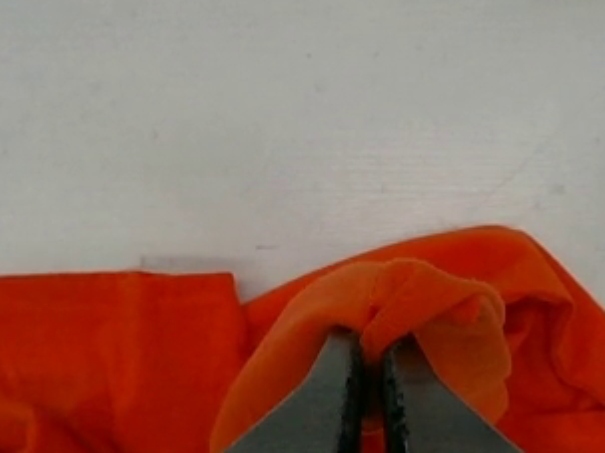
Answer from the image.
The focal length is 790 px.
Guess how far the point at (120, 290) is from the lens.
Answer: 40.3 cm
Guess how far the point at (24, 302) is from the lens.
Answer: 40.9 cm
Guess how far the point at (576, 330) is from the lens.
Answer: 36.3 cm
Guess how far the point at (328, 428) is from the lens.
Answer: 9.3 cm
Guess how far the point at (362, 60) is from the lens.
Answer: 40.6 cm
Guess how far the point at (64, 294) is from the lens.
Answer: 40.8 cm
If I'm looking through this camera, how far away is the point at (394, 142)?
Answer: 40.0 cm
